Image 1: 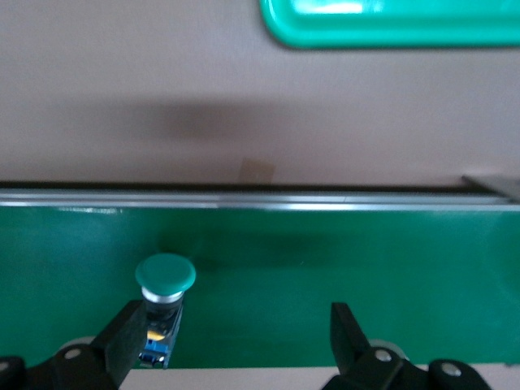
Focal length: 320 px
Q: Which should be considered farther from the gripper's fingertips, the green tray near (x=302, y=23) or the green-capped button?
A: green tray
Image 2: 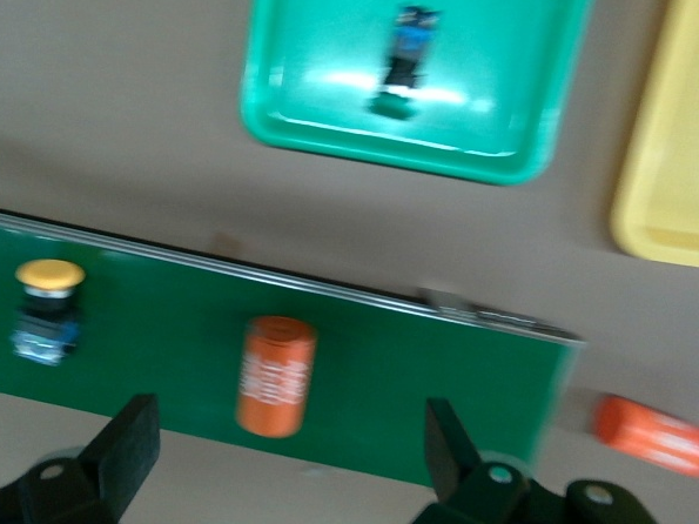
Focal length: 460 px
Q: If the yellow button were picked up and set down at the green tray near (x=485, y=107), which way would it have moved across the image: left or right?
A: right
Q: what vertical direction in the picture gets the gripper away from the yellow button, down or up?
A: down
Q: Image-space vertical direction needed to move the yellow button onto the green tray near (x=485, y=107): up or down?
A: up
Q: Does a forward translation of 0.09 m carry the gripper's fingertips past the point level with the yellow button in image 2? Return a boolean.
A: False
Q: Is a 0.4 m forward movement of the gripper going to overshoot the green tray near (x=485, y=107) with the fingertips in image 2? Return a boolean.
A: True
